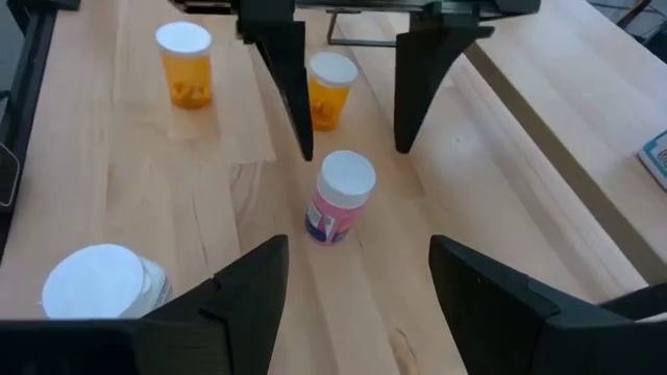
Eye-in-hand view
Suppose a haze effect is added that grows stronger toward the bottom of the picture; which of the white bottle at column 104, row 281 or the white cap at column 339, row 198 looks hazier? -> the white bottle
Suppose a bug flipped the camera feed horizontally. Would the white cap at column 339, row 198 then show up to the right or left of the white bottle at column 104, row 281? -> left
To carry the white bottle at column 104, row 281 over to the white cap at column 339, row 198, should the arm head toward the left side of the frame? -> no
If the two objects were slid sideways until they lined up along the camera's line of sight, which would be blocked from view, the white cap at column 339, row 198 or the white bottle at column 104, row 281? -> the white cap
A curtain is lowered over the photo from its top edge. Which of the white cap at column 339, row 198 or the white bottle at column 104, row 281 gets covered first? -> the white cap
